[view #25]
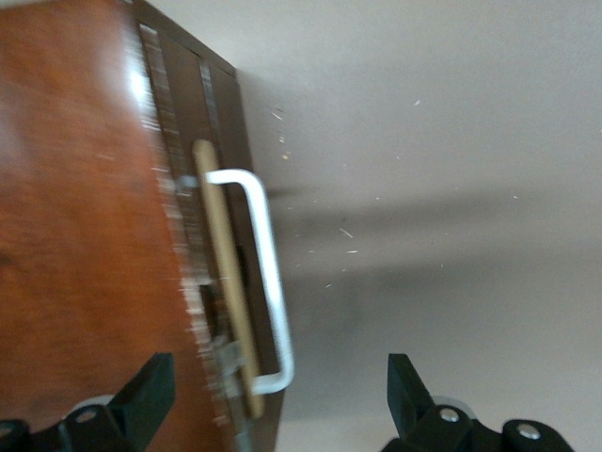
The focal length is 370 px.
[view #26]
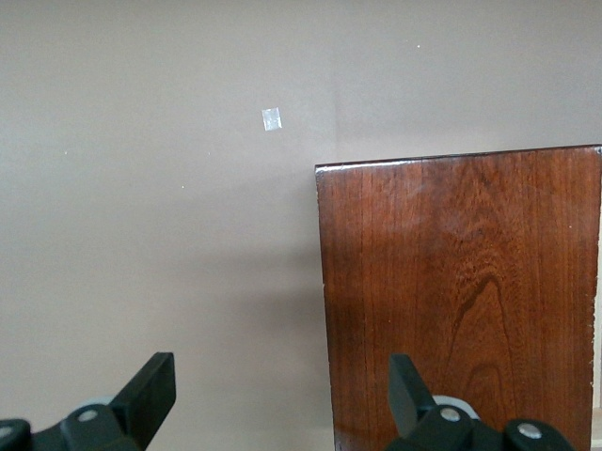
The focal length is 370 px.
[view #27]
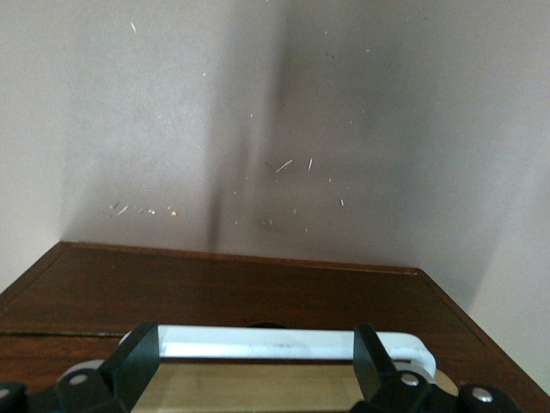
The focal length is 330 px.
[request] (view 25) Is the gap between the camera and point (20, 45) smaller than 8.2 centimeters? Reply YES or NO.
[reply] NO.
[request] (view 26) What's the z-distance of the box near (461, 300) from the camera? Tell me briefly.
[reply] The box near (461, 300) sits about 35 centimeters away.
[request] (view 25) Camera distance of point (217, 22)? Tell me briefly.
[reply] Somewhere near 35 centimeters.
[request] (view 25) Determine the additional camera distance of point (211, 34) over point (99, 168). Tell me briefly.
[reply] It's 17 centimeters deeper.
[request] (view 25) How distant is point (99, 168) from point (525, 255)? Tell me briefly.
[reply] About 41 centimeters apart.
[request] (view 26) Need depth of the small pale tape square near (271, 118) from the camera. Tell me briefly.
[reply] 53 centimeters, roughly.
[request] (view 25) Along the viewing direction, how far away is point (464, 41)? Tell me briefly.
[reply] Roughly 35 centimeters.
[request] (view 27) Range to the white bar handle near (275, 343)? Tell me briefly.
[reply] That's 17 centimeters.
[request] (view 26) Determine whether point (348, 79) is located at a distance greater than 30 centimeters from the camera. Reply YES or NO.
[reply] YES.
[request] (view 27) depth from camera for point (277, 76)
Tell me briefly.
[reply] I'd say 26 centimeters.
